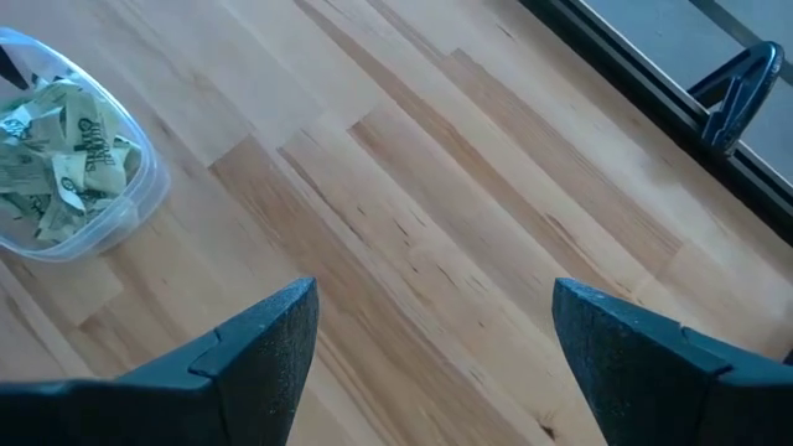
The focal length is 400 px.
> Relative to the gripper, where exactly is the container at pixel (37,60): left/right, above/below, ahead/behind? Use a full sentence.
That's 23 cm to the left, 6 cm up and 16 cm forward.
